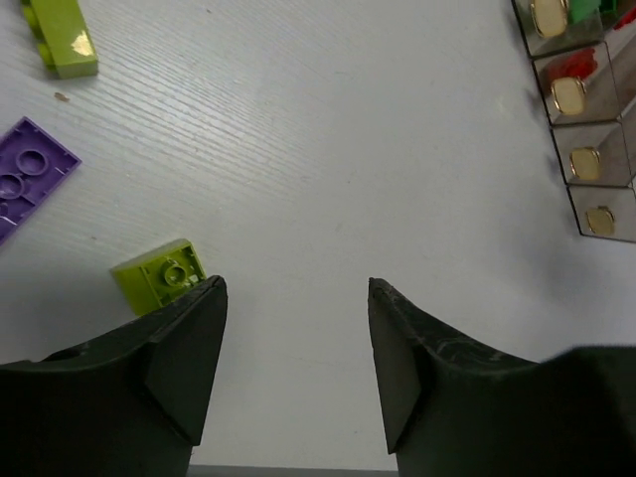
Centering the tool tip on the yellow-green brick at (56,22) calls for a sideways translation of 115 mm left.
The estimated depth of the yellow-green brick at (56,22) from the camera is 181 mm.
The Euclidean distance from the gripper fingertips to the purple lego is 151 mm.
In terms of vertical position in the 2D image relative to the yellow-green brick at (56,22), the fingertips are further down.
